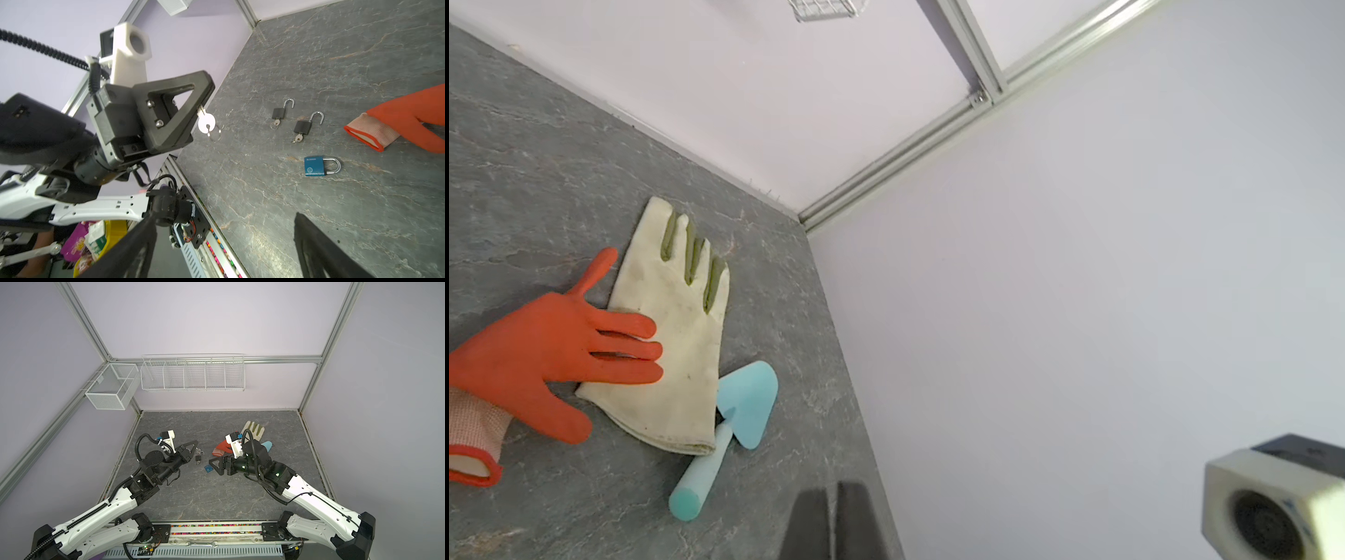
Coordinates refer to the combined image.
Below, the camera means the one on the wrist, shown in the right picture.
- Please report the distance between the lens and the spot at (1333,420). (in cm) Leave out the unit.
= 63.5
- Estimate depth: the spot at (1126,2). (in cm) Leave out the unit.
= 79.0
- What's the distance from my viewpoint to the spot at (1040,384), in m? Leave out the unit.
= 0.744
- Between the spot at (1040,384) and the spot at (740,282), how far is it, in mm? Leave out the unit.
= 416
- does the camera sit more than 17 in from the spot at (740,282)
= yes
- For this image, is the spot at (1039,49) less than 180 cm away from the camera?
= yes
